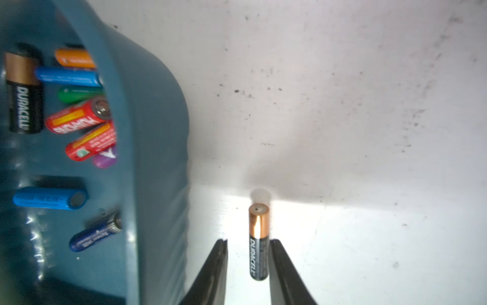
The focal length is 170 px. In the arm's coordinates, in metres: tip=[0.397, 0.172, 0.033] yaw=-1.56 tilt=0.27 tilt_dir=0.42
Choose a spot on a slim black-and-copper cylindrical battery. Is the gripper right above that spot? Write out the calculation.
Slim black-and-copper cylindrical battery: at (259, 243)
Where the gripper would land: (247, 230)
Gap right in the picture ≈ 0.008 m
Gap up in the picture ≈ -0.006 m
Picture right, in the arm's axes = (cos(yaw), sin(yaw)) = (cos(-1.56), sin(-1.56)) = (0.011, -1.000)
Picture up, in the arm's axes = (-sin(yaw), cos(yaw)) = (1.000, 0.011)
Move = gap right × picture right + gap up × picture up = 0.008 × (0.011, -1.000) + (-0.006) × (1.000, 0.011) = (-0.006, -0.008) m
New position = tip + move = (0.397, 0.172) + (-0.006, -0.008) = (0.391, 0.164) m
Distance to move = √((-0.006)² + (-0.008)²) = 0.010 m
Lined up (within 0.02 m)? 0.010 < 0.02, so yes
